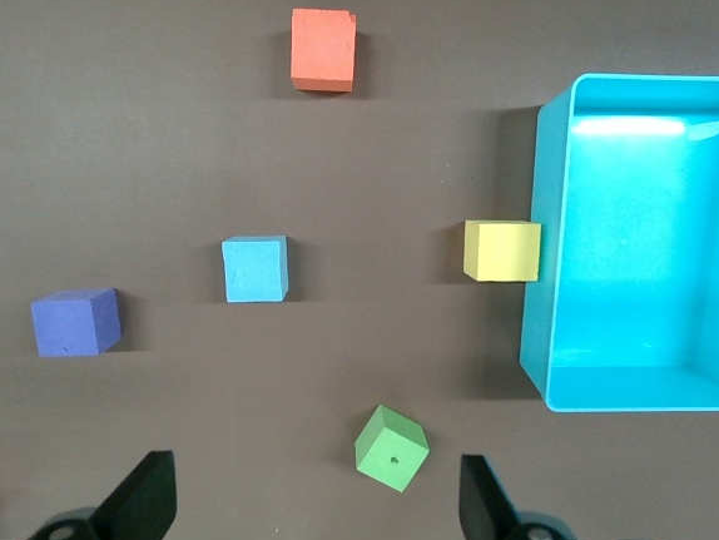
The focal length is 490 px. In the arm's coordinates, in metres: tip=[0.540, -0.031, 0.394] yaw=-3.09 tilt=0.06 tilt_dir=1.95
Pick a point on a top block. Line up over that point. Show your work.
Top block: at (323, 33)
Going straight down, the gripper lands at: (334, 282)
Offset right in the picture ≈ -0.004 m
Offset up in the picture ≈ 0.248 m
Picture right, in the arm's axes = (cos(yaw), sin(yaw)) = (cos(-3.09), sin(-3.09)) = (-0.999, -0.052)
Picture up, in the arm's axes = (-sin(yaw), cos(yaw)) = (0.052, -0.999)
Move = offset right × picture right + offset up × picture up = -0.004 × (-0.999, -0.052) + 0.248 × (0.052, -0.999) = (0.017, -0.248) m
Goal = tip + move = (0.540, -0.031) + (0.017, -0.248) = (0.557, -0.279) m
Length of the move = √(0.017² + (-0.248)²) = 0.249 m
Already lined up (within 0.02 m)? 0.249 ≥ 0.02, so no
